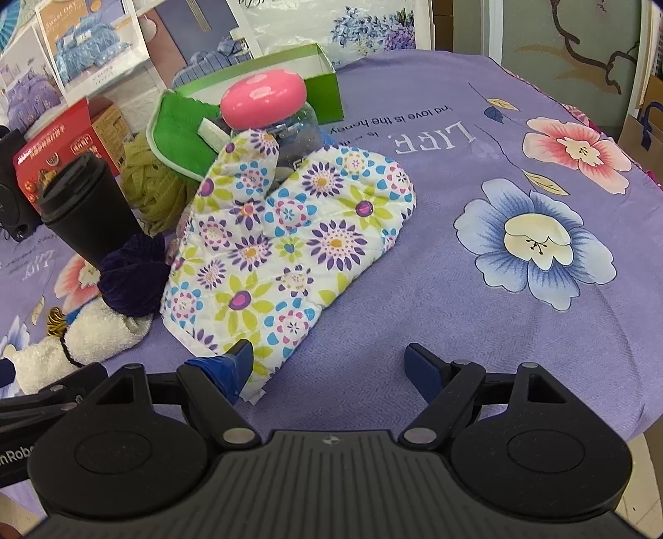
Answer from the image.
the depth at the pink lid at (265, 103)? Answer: Roughly 18.2 cm from the viewpoint.
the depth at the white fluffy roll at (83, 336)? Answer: Roughly 19.0 cm from the viewpoint.
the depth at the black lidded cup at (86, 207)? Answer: Roughly 19.8 cm from the viewpoint.
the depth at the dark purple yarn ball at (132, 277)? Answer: Roughly 20.0 cm from the viewpoint.
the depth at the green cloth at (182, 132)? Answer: Roughly 22.8 cm from the viewpoint.
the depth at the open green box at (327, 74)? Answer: Roughly 31.2 cm from the viewpoint.
